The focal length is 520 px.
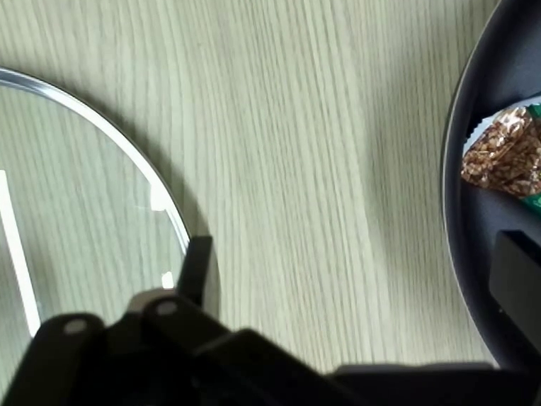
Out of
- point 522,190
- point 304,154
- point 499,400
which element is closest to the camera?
point 499,400

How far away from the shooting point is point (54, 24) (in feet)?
0.929

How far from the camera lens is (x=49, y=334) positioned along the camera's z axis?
0.104 m

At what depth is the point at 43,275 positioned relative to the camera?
0.301 metres

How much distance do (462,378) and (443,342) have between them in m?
0.208

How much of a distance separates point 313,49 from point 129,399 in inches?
8.26

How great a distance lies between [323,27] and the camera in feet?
0.895

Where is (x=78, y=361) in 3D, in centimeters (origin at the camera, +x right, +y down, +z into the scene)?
(-3.6, 3.0, 9.6)

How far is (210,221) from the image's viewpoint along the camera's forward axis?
0.954 feet

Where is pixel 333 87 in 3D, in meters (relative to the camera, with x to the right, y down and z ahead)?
(0.033, -0.061, 0.276)

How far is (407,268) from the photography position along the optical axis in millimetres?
286

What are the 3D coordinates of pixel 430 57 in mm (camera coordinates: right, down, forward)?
(83, -75, 271)

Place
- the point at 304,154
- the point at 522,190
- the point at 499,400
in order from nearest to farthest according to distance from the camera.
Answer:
1. the point at 499,400
2. the point at 522,190
3. the point at 304,154

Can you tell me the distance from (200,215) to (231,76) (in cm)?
7.8

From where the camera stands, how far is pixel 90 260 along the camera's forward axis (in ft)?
0.976

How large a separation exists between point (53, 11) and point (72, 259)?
13.9 centimetres

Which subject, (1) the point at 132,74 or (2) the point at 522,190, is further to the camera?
(1) the point at 132,74

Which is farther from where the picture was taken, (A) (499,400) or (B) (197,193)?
(B) (197,193)

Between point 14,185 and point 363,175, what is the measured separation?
0.650 feet

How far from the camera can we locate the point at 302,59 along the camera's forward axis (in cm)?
27.6

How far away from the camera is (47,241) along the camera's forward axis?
298mm

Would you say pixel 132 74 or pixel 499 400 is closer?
pixel 499 400

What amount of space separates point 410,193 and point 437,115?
4.3cm
